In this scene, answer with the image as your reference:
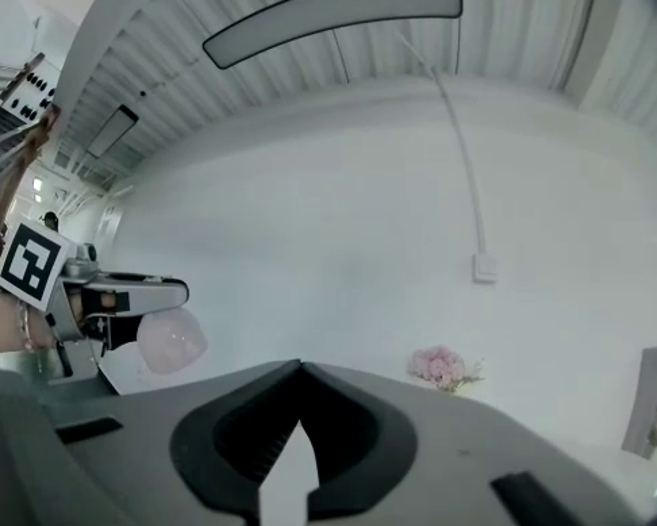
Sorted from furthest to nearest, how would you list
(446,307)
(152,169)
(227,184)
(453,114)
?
(152,169)
(227,184)
(453,114)
(446,307)

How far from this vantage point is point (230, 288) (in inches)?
36.20

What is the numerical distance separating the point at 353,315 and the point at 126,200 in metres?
2.790

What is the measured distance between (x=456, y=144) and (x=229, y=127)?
161.5cm

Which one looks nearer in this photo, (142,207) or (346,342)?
(346,342)

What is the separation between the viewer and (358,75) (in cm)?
110.4

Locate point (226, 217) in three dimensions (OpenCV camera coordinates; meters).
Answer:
(-0.582, -0.268, 1.061)

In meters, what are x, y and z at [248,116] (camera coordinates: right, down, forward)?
(-0.611, -1.180, 1.337)

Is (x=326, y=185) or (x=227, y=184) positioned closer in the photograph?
(x=326, y=185)

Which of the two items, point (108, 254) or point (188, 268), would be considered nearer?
point (188, 268)

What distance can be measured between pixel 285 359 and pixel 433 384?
556 millimetres

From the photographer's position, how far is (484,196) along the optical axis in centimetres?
74.2

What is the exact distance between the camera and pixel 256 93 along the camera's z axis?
1.271 m

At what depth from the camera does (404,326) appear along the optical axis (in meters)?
0.699

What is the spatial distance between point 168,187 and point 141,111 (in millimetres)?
968

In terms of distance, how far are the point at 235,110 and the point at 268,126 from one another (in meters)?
0.582

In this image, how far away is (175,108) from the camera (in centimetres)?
128.5

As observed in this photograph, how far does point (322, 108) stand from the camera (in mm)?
1125

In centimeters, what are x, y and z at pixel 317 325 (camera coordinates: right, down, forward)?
(-4.2, 24.3, 77.5)

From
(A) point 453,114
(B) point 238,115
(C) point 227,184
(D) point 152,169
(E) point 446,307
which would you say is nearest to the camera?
(E) point 446,307

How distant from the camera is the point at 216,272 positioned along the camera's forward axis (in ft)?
3.178

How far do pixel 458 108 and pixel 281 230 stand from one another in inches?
46.41

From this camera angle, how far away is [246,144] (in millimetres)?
1217
